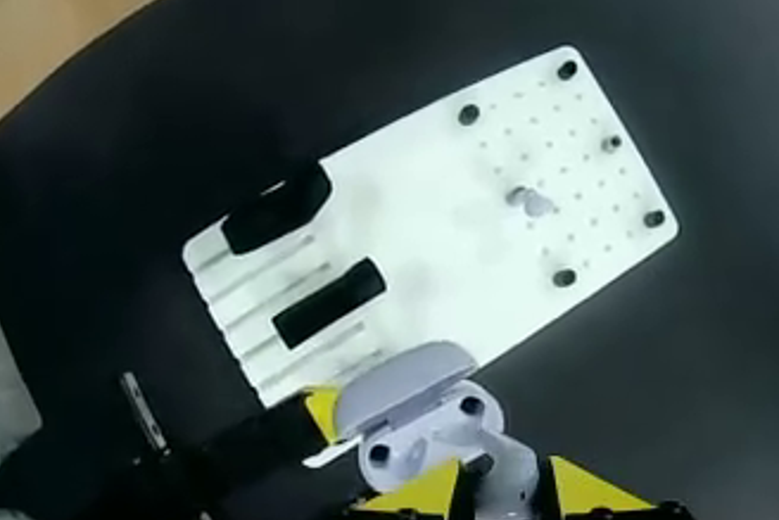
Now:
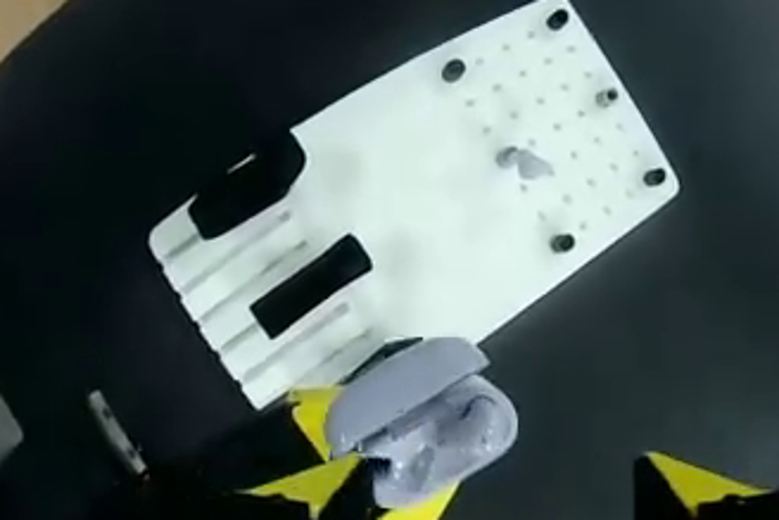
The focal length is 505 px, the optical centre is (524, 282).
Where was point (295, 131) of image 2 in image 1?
[323, 163]
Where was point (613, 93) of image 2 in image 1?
[617, 140]
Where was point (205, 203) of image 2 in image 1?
[236, 221]
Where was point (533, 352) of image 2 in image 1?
[534, 379]
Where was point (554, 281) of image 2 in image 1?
[556, 313]
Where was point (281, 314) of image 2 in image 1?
[300, 327]
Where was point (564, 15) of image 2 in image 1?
[573, 66]
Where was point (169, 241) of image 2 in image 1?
[201, 254]
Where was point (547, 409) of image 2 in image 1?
[545, 434]
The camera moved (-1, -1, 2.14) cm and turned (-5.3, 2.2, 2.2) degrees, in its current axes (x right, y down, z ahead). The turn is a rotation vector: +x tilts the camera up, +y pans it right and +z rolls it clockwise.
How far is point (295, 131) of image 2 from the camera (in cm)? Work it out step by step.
Match in image 1: (323, 163)
Lens distortion: too large to triangulate
Depth ≈ 24.4 cm
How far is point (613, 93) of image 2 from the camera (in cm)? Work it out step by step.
Match in image 1: (617, 140)
Lens distortion: too large to triangulate
Depth ≈ 29.8 cm
